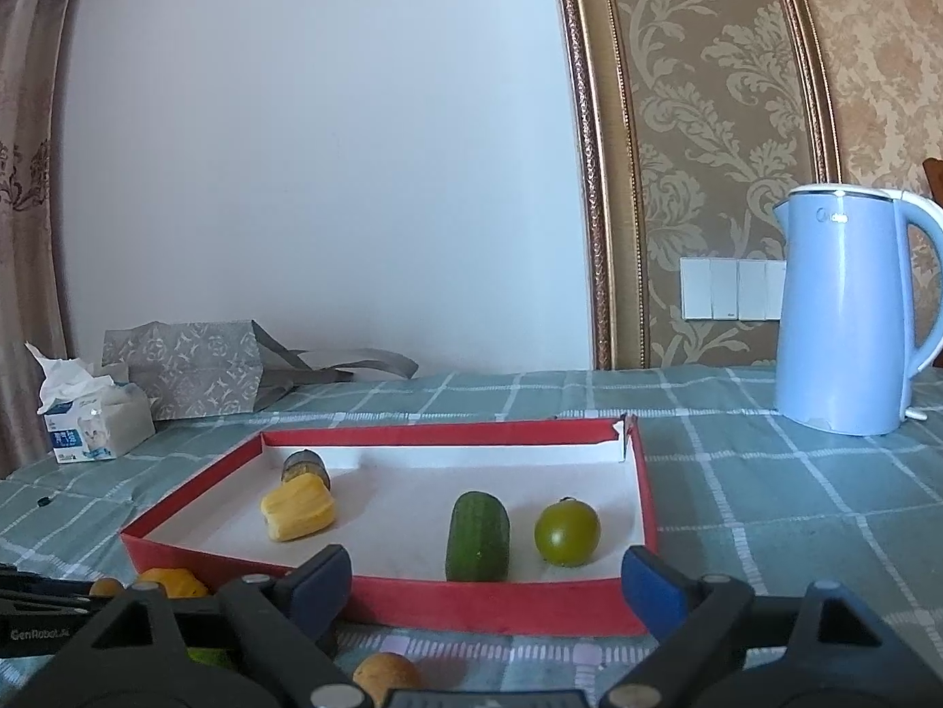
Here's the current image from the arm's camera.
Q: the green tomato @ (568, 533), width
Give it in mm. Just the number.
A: 34
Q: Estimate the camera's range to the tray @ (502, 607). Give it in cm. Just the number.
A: 20.9
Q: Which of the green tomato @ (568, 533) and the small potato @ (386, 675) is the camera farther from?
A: green tomato
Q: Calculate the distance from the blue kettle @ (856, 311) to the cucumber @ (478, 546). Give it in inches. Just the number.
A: 15.7
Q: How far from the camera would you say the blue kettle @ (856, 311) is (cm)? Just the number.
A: 36.5
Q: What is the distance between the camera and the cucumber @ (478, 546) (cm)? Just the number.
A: 24.3
